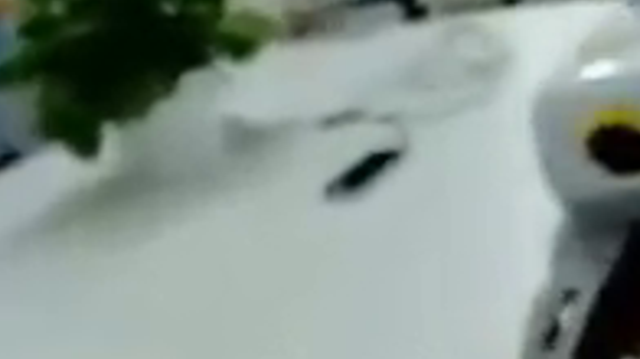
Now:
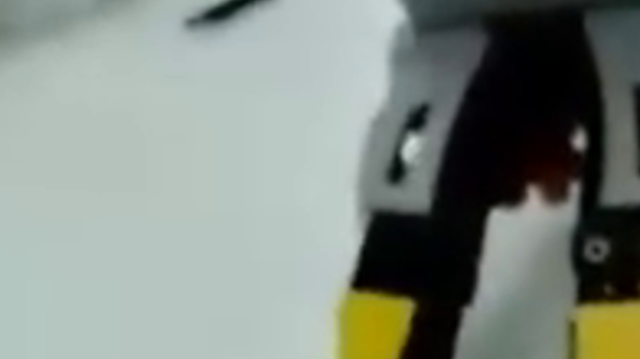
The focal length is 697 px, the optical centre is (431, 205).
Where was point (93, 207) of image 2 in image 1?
out of view
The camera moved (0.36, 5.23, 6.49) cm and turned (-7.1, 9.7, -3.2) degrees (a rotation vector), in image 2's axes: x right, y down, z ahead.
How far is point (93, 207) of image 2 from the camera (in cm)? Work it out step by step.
In image 1: out of view, so can't triangulate
Depth: about 29.1 cm
